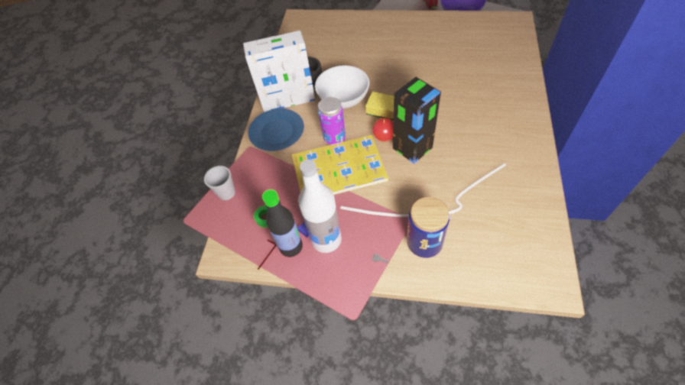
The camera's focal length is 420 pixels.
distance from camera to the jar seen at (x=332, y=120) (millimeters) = 1122
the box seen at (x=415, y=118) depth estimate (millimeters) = 1012
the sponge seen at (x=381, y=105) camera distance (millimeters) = 1231
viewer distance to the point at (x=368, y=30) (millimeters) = 1489
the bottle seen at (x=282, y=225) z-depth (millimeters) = 908
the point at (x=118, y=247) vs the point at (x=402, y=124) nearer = point at (x=402, y=124)
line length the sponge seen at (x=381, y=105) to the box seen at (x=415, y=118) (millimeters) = 240
